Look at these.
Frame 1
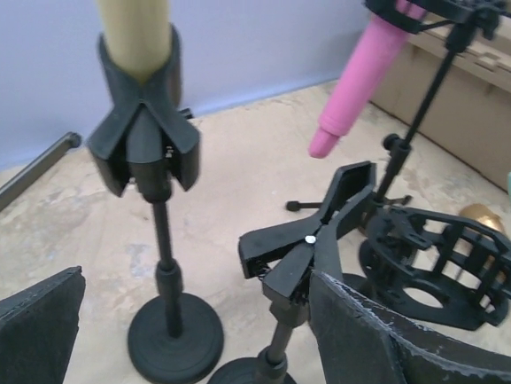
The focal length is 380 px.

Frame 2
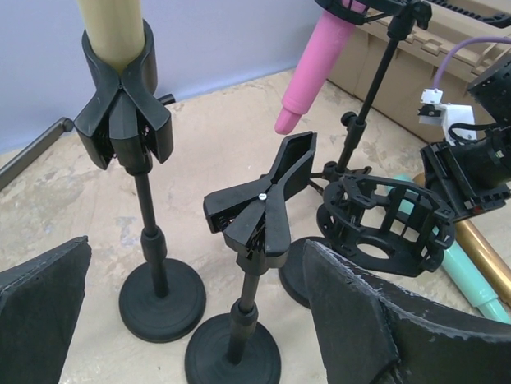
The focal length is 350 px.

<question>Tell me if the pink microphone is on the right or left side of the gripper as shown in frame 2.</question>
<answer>Right</answer>
